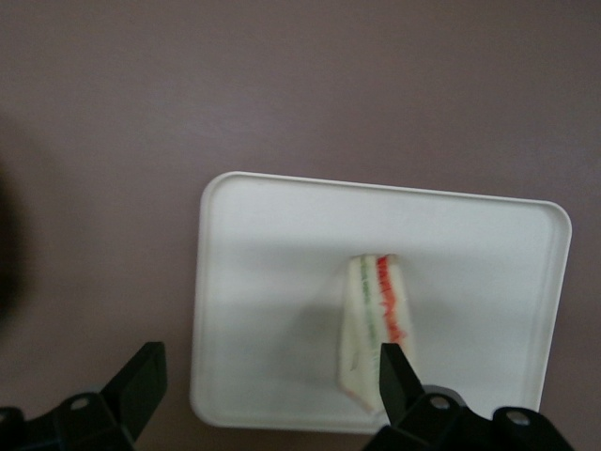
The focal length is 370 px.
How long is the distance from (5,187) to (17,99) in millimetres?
84

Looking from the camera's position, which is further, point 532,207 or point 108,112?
point 532,207

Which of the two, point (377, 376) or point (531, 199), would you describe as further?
point (531, 199)

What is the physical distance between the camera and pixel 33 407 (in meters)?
0.38

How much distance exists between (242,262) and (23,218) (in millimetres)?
216

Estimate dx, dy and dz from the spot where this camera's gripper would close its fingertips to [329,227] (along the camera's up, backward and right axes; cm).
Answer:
(5.5, -20.6, 3.8)

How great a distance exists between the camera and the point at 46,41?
33.4 cm

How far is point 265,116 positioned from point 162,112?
0.321 ft

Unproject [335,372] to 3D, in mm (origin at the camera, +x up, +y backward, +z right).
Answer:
(-153, -390, 35)

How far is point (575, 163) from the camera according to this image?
0.38m

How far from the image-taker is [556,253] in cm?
38.8

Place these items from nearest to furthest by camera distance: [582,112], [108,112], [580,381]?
[108,112] → [582,112] → [580,381]

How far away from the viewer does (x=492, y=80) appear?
0.36m

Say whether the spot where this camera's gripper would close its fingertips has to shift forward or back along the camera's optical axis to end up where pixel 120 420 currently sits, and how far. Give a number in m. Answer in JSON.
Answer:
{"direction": "back", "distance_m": 0.051}

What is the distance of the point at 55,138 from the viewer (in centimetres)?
34.5

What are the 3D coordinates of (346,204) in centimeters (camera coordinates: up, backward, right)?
(2.6, -36.8, 4.3)

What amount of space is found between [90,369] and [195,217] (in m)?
0.19

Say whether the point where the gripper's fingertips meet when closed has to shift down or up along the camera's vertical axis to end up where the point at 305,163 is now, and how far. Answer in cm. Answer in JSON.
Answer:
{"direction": "up", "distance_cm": 11.9}

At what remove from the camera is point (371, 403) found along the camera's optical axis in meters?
0.32

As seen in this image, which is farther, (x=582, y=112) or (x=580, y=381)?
(x=580, y=381)

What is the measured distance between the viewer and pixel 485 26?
0.35m

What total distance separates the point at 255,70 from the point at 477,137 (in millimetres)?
231

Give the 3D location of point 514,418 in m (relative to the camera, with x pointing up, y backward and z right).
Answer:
(-0.049, -0.094, 0.055)

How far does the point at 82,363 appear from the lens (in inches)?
14.70

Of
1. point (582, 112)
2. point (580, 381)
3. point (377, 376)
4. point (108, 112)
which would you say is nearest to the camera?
point (377, 376)

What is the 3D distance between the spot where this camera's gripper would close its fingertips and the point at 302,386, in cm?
25.4

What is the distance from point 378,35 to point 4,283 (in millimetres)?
440
